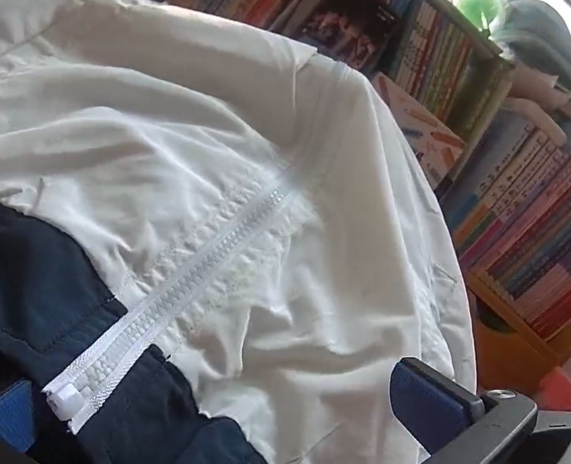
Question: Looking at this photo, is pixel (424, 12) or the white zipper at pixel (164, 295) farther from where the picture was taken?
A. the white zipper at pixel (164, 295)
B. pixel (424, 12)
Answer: B.

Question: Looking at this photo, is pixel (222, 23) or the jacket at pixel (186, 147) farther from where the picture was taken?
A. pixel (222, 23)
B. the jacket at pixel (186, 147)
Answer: A.

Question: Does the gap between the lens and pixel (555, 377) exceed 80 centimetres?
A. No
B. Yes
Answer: A.

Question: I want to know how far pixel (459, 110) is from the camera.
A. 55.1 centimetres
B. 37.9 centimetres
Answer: A.

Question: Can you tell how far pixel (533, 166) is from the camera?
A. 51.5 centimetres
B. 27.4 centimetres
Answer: A.

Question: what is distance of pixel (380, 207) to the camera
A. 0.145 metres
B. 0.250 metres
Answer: B.

